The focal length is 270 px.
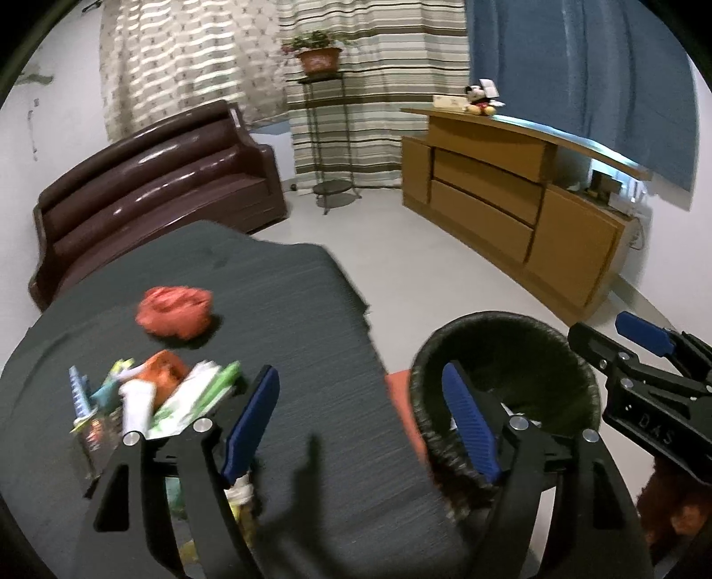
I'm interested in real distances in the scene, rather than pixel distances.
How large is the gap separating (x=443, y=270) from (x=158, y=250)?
1.102 meters

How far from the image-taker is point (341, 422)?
0.152 metres

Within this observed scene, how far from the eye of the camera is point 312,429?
0.491ft

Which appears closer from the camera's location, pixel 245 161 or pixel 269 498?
pixel 269 498

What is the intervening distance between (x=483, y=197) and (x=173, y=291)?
47.56 inches

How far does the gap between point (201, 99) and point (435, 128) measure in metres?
1.724

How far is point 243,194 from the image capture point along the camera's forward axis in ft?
4.781

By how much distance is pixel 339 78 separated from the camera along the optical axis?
1.300 m

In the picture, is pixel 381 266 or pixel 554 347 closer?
pixel 554 347

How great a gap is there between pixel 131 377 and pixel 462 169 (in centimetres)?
133.5

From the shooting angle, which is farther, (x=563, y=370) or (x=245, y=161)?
(x=245, y=161)

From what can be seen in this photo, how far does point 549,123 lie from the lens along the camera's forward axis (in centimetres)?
92.4

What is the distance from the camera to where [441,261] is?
4.121 ft

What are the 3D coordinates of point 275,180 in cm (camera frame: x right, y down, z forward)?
(-53.4, -75.3, 154.2)

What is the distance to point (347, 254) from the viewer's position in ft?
4.484

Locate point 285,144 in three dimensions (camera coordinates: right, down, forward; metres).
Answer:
(-0.604, -1.257, 1.890)

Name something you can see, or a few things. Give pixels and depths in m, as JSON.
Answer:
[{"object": "brown sofa", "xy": [156, 192], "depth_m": 1.372}, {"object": "black bin", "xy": [507, 379], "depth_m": 0.367}, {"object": "plant stand", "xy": [333, 187], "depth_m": 1.770}, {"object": "dark-clothed table", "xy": [289, 312], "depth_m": 0.229}, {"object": "wooden sideboard", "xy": [512, 214], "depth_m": 0.959}]

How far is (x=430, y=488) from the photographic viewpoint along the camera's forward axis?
0.119 meters
